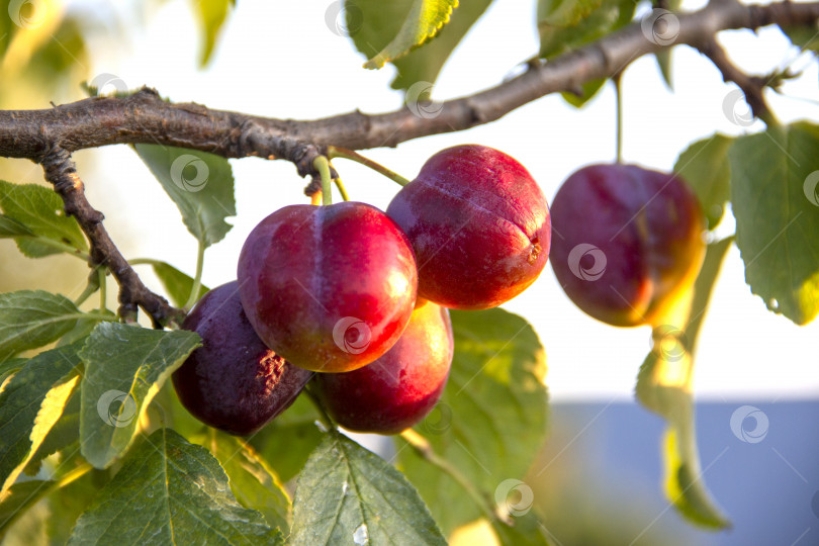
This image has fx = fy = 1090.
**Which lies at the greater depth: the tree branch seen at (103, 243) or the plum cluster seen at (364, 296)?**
I think the tree branch.

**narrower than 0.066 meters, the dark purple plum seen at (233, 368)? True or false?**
True

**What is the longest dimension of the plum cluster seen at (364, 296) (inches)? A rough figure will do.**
close to 4 inches

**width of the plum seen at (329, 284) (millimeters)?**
36 millimeters, roughly.

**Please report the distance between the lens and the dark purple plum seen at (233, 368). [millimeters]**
Looks like 238 millimeters.

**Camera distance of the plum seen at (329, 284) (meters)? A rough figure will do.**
Roughly 0.22 meters.

